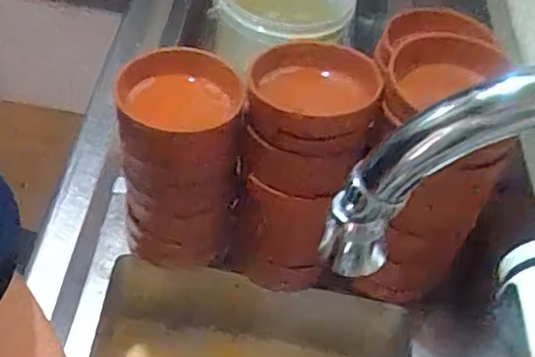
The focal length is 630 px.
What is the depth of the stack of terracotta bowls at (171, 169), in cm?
63.1
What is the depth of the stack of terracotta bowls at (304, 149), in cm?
61.0
